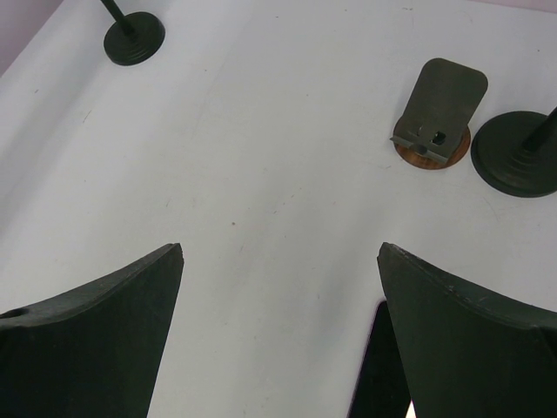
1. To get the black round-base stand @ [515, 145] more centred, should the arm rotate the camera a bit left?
no
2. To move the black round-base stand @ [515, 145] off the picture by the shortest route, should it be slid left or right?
right
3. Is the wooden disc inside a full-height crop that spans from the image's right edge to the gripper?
yes
